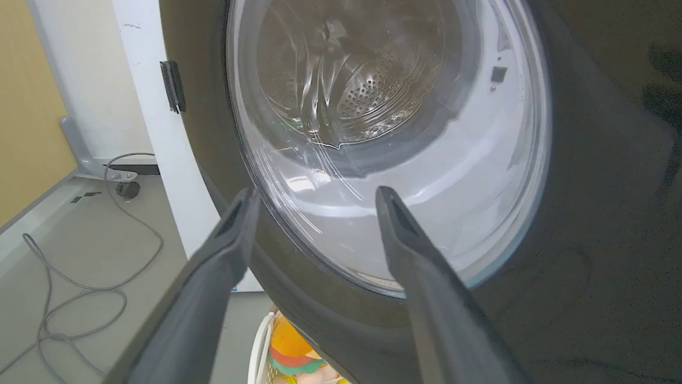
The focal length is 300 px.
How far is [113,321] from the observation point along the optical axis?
0.576 m

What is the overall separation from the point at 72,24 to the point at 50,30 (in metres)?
0.069

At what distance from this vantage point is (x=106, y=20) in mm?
704

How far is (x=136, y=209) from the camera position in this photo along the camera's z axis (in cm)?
86.2

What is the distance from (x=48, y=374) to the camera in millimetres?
484

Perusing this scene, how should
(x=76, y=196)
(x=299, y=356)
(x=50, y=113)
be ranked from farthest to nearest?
(x=76, y=196) → (x=50, y=113) → (x=299, y=356)

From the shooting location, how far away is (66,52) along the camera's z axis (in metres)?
0.737

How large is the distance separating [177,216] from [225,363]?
0.284 metres

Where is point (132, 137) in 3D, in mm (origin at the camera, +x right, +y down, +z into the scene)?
(-694, -180, 914)

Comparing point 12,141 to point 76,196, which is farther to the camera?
point 76,196

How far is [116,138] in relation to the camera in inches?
35.87

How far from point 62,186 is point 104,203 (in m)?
0.142

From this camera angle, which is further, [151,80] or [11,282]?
[11,282]

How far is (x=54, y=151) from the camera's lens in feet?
2.598

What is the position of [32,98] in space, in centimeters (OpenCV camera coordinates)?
(-84.3, -25.6, 70.1)

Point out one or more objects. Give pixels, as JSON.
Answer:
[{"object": "window", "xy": [385, 120]}]

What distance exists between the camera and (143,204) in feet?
2.894

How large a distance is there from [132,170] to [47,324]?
0.548 meters
